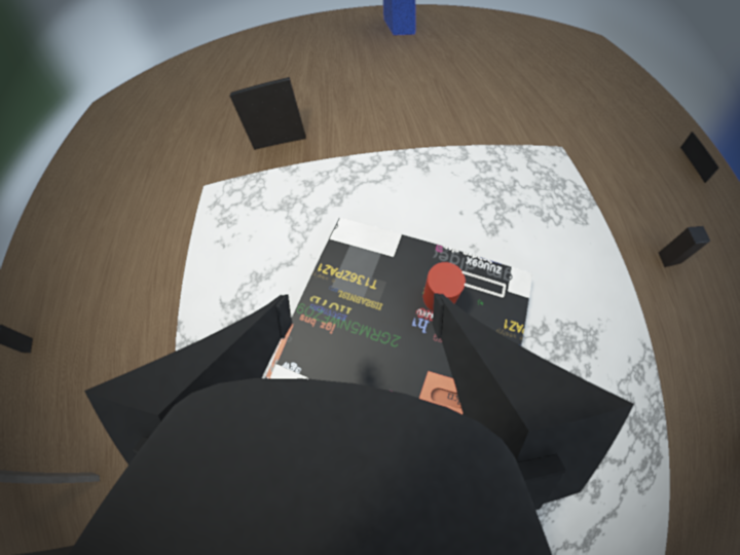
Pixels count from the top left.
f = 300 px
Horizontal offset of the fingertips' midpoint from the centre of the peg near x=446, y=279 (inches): 3
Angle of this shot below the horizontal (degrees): 65
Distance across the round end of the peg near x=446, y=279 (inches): 1
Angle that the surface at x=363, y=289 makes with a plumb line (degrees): 90
